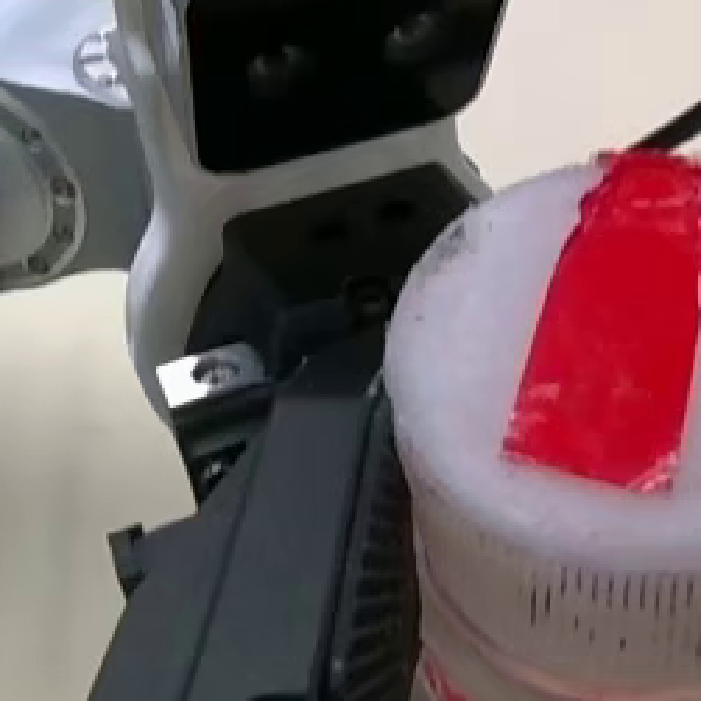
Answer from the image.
If the camera were level and pointing due north, would the red strip at column 615, row 339 be toward the west or east? -> east
Is there more horizontal room between the red strip at column 615, row 339 and the left edge of the photo than between it and the right edge? -> yes
